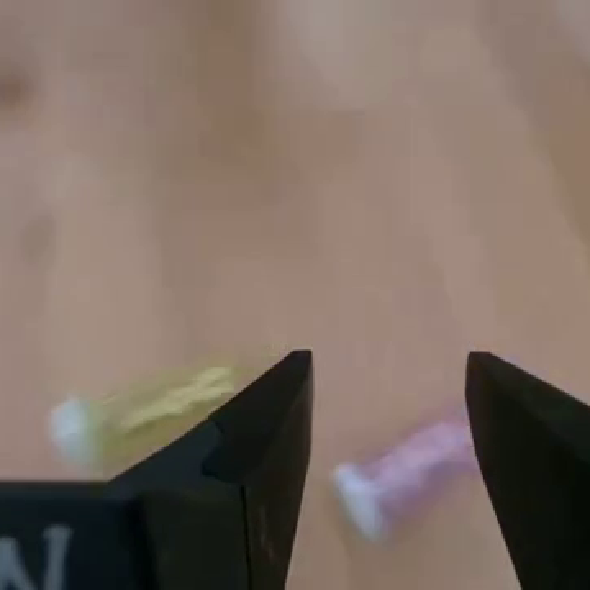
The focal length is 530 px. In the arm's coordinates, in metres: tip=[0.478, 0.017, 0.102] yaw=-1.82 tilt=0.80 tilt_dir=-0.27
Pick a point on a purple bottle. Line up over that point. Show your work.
Purple bottle: at (407, 472)
Spot straight below the gripper: (361, 461)
Offset right in the image ≈ 0.015 m
Offset up in the image ≈ -0.006 m
Image right, in the arm's axes = (cos(yaw), sin(yaw)) = (cos(-1.82), sin(-1.82)) = (-0.247, -0.969)
Image up, in the arm's axes = (-sin(yaw), cos(yaw)) = (0.969, -0.247)
Move = offset right · image right + offset up · image up = 0.015 · (-0.247, -0.969) + (-0.006) · (0.969, -0.247) = (-0.010, -0.013) m
Goal = tip + move = (0.478, 0.017) + (-0.010, -0.013) = (0.468, 0.004) m
Distance to move = √((-0.010)² + (-0.013)²) = 0.016 m
Lined up to begin with (within 0.02 m)? 0.016 < 0.02, so yes
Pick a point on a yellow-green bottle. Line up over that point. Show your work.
Yellow-green bottle: at (143, 408)
Spot straight below the gripper: (361, 461)
Offset right in the image ≈ -0.086 m
Offset up in the image ≈ 0.018 m
Image right, in the arm's axes = (cos(yaw), sin(yaw)) = (cos(-1.82), sin(-1.82)) = (-0.247, -0.969)
Image up, in the arm's axes = (-sin(yaw), cos(yaw)) = (0.969, -0.247)
Move = offset right · image right + offset up · image up = -0.086 · (-0.247, -0.969) + 0.018 · (0.969, -0.247) = (0.039, 0.079) m
Goal = tip + move = (0.478, 0.017) + (0.039, 0.079) = (0.517, 0.096) m
Distance to move = √(0.039² + 0.079²) = 0.088 m
Lined up to begin with (within 0.02 m)? 0.088 ≥ 0.02, so no
